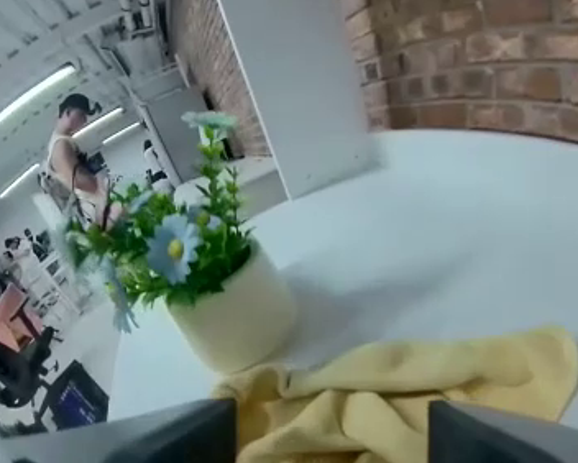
* **range to the small cream flower pot seen at (233, 314) (cm):** 17.7
* **distance camera to the spot at pixel (276, 293) (cm):** 20.3
* **the spot at pixel (362, 96)–the small cream flower pot seen at (233, 314) distance (cm):** 55.0
* **the spot at pixel (173, 273) ↔ the spot at pixel (225, 343) distance (cm):** 7.3
* **the spot at pixel (173, 273) z distance from camera (cm):** 14.9
* **distance camera to the spot at pixel (271, 394) (cm):** 14.4
* **the spot at pixel (362, 96) depth from viewpoint (cm):** 53.1
* **more remote of the spot at pixel (225, 343) and the spot at pixel (503, 173):** spot at pixel (503, 173)
